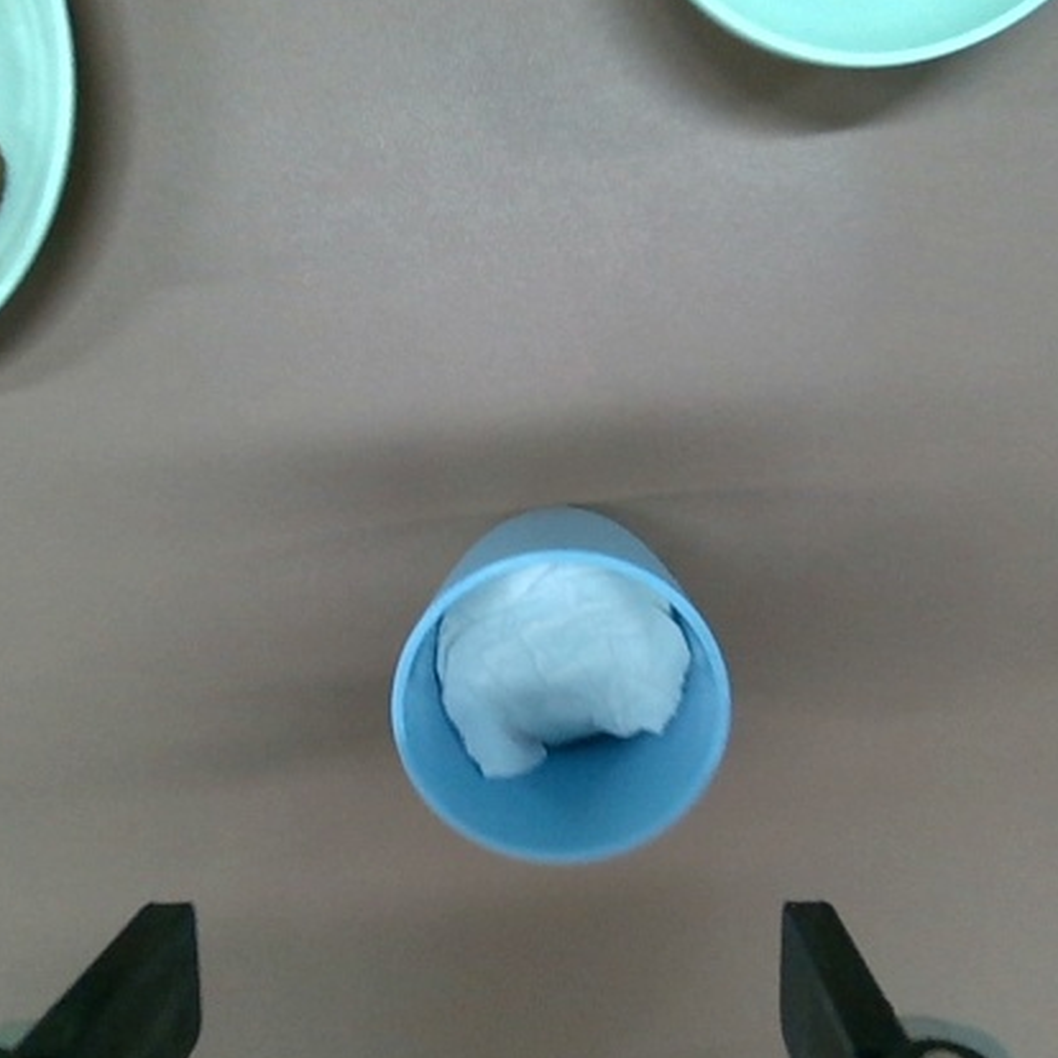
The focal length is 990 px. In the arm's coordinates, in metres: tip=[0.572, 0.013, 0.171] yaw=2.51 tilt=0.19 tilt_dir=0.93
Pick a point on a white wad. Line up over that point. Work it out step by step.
White wad: at (558, 668)
Where the gripper would land: (515, 682)
Error right in the picture ≈ 0.012 m
Error up in the picture ≈ 0.004 m
Picture right, in the arm's axes = (cos(yaw), sin(yaw)) = (cos(2.51), sin(2.51)) = (-0.807, 0.590)
Picture up, in the arm's axes = (-sin(yaw), cos(yaw)) = (-0.590, -0.807)
Move = error right * picture right + error up * picture up = 0.012 * (-0.807, 0.590) + 0.004 * (-0.590, -0.807) = (-0.012, 0.004) m
Target = tip + move = (0.572, 0.013) + (-0.012, 0.004) = (0.560, 0.017) m
Length of the move = sqrt((-0.012)^2 + 0.004^2) = 0.013 m
Already lined up (within 0.02 m)? 0.013 < 0.02, so yes
